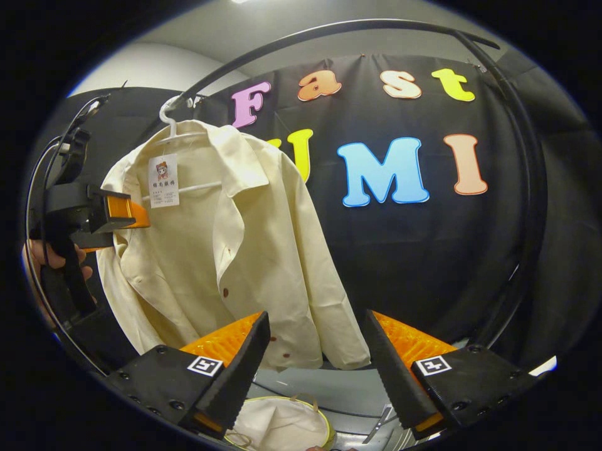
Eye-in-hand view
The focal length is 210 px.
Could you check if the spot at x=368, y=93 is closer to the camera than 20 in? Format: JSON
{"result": false}
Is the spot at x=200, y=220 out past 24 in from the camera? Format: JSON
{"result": false}
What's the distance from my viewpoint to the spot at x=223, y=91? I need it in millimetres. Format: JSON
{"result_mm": 899}
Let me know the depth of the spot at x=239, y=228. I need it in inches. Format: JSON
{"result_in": 8.9}
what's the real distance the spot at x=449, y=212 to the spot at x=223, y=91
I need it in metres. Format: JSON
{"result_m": 1.395}
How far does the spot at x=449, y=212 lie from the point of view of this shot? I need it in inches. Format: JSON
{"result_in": 23.6}
